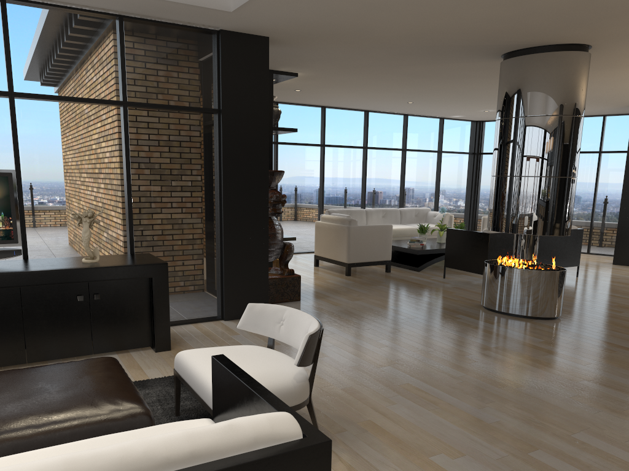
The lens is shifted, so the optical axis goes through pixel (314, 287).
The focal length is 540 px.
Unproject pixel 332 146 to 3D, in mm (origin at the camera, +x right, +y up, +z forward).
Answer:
(333, 2673, 10302)

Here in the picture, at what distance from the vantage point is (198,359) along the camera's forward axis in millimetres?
2974

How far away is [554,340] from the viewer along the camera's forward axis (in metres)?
5.02

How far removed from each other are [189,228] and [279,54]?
7.35 ft

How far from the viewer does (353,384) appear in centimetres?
385

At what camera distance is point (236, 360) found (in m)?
2.94

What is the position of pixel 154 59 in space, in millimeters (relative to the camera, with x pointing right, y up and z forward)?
(-1407, 2004, 4767)

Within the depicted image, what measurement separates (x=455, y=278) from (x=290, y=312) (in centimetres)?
539

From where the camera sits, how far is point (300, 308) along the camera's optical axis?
6.02m

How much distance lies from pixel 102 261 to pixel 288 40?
9.11 ft

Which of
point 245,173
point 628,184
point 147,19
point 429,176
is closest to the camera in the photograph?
point 147,19

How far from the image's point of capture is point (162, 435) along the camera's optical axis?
1.35 metres

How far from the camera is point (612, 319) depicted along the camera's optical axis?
5827 millimetres

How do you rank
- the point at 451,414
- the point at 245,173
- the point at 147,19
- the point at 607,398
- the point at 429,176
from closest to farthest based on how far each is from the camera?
the point at 451,414 < the point at 607,398 < the point at 147,19 < the point at 245,173 < the point at 429,176

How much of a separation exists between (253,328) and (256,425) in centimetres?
190

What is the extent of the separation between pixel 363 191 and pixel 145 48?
6650 mm

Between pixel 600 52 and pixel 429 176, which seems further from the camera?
pixel 429 176

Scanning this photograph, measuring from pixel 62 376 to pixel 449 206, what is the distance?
1070cm

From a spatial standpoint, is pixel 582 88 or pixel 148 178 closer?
pixel 148 178

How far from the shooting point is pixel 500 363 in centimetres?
435

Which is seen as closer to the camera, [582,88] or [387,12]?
[387,12]

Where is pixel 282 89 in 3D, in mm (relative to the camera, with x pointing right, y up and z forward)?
(-492, 3016, 8265)

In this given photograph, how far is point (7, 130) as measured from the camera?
4313 mm
